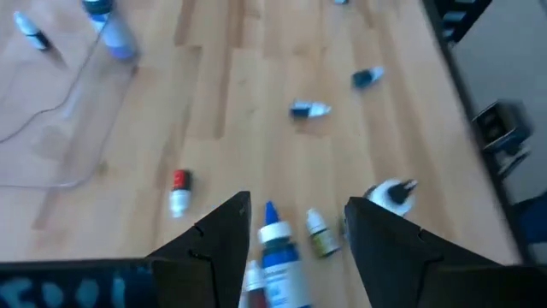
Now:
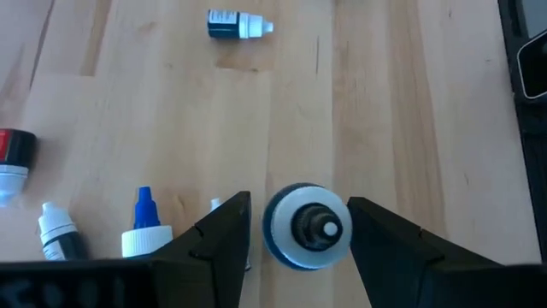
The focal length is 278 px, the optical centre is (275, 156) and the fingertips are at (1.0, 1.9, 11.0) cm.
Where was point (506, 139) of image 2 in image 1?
[478, 173]
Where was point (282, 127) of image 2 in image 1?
[341, 168]
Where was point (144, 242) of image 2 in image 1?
[274, 233]
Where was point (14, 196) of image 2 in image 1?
[188, 209]
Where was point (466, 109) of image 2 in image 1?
[450, 156]
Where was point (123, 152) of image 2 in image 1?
[246, 183]
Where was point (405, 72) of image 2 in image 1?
[409, 133]
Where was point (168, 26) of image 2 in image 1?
[263, 109]
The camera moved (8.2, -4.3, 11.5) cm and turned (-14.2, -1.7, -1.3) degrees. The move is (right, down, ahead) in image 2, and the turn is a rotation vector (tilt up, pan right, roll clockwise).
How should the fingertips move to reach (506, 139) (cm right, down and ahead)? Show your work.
In image 1: (478, 173)
Lens distortion: small
With the camera's turn undone = (478, 173) rotated by (14.2, 1.7, 1.3) degrees = (494, 108)
Parallax in y = 108 - 139 = -31 px
Pixels from centre = 108 - 156 = -48 px
Depth = (focal length · move down - pixels from centre · move ahead) / parallax = (278 · (-4.3) - (-48) · 11.5) / (-31) = (-1195.4 - (-552)) / (-31) = -643.4 / (-31) = 20.8 cm
Right of the camera ≈ 17.5 cm
Down from the camera ≈ -1.3 cm
From the fingertips = (right, down, depth) - fingertips = (17.5, -1.3, 20.8) - (1.0, 1.9, 11.0) = (16.5, -3.2, 9.8) cm
Would closing now pinch that exact spot? no
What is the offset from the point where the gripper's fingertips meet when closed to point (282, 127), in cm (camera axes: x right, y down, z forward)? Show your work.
In image 1: (341, 168)
Lens distortion: small
With the camera's turn undone = (341, 168) rotated by (14.2, 1.7, 1.3) degrees = (352, 100)
Parallax in x = 352 - 282 = 70 px
Pixels from centre = 352 - 275 = 77 px
Depth = (focal length · move right - pixels from centre · move ahead) / parallax = (278 · 8.2 - 77 · 11.5) / 70 = (2279.6 - 885.5) / 70 = 1394.1 / 70 = 19.9 cm
Right of the camera = (x - centre x) · depth / focal length = (282 - 275) · 19.9 / 278 = 0.5 cm
Down from the camera = (y - centre y) · depth / focal length = (127 - 156) · 19.9 / 278 = -2.1 cm
From the fingertips = (right, down, depth) - fingertips = (0.5, -2.1, 19.9) - (1.0, 1.9, 11.0) = (-0.5, -4.0, 8.9) cm
Would closing now pinch that exact spot? no
